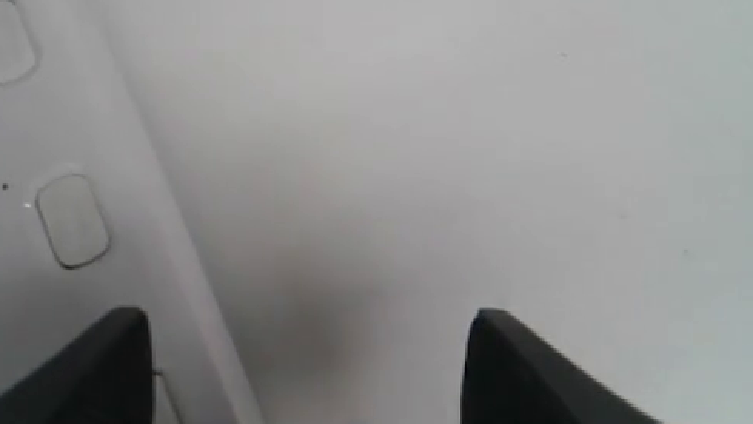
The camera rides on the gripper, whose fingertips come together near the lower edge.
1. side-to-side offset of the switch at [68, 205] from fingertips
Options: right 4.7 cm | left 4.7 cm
left 4.7 cm
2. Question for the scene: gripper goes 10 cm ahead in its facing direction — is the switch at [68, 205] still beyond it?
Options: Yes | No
No
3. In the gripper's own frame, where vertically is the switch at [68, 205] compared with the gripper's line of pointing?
up 1.7 cm
